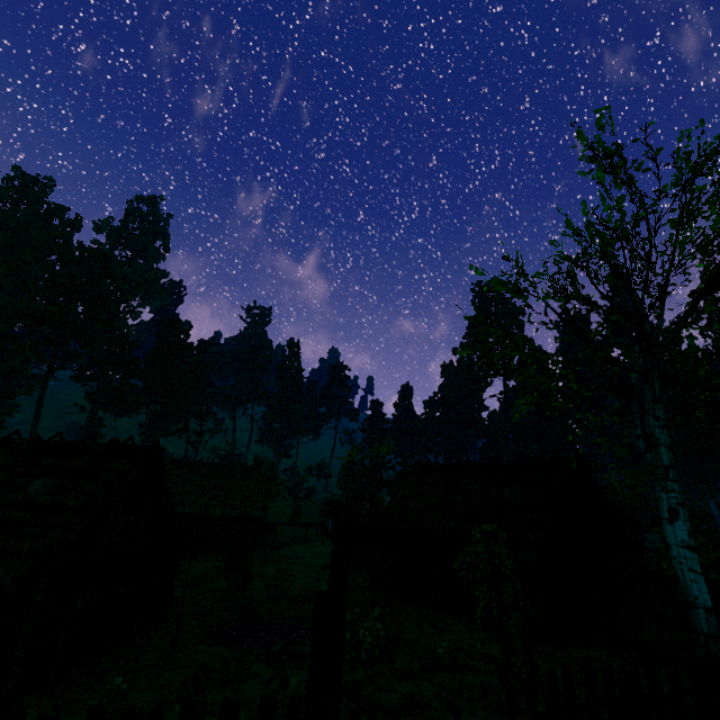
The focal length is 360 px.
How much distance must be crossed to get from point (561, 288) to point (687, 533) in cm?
908

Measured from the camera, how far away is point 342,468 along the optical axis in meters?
63.8

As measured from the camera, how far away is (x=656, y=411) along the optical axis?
1148cm

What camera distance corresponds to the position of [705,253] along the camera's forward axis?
34.2 feet

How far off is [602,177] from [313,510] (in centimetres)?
6560

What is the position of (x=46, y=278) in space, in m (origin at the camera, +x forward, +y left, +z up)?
(61.16, 53.23, 13.86)

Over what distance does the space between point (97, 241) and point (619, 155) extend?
287 feet

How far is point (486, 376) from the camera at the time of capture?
253 ft

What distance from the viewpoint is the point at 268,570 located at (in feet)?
87.6

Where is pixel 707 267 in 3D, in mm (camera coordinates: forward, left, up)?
(11266, -10861, 2904)

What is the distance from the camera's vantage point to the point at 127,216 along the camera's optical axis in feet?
253

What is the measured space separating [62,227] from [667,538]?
90252 millimetres

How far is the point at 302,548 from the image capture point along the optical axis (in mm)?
35875

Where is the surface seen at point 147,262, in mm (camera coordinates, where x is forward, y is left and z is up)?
(79125, 46610, 21388)

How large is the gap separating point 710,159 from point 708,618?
12567 millimetres

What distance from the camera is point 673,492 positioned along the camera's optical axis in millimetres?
10641

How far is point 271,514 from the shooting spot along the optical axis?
6009 cm
